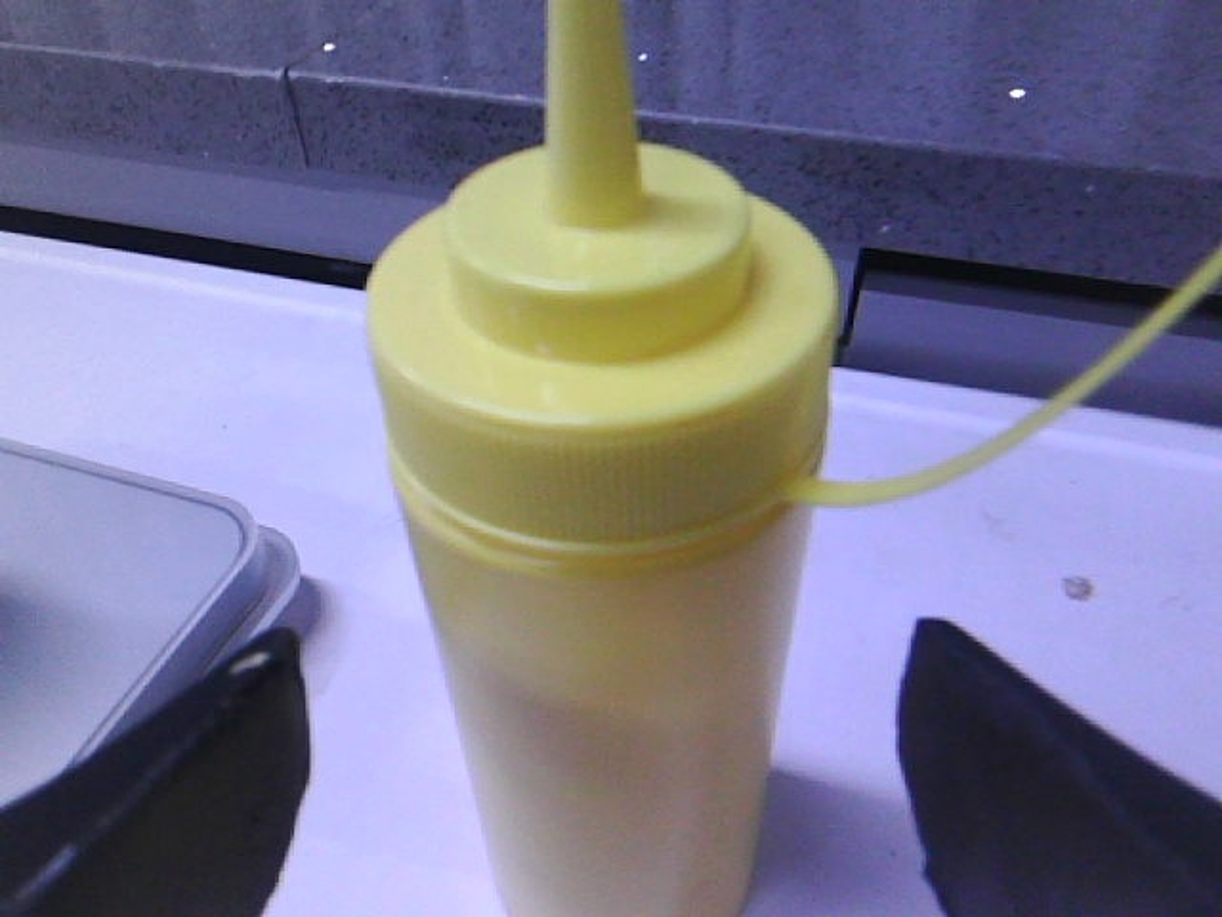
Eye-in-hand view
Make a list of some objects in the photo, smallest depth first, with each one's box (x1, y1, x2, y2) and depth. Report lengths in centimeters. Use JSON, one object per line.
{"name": "yellow squeeze bottle", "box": [369, 0, 1132, 917], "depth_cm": 11.1}
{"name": "gray metal tray", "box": [0, 439, 300, 804], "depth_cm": 25.6}

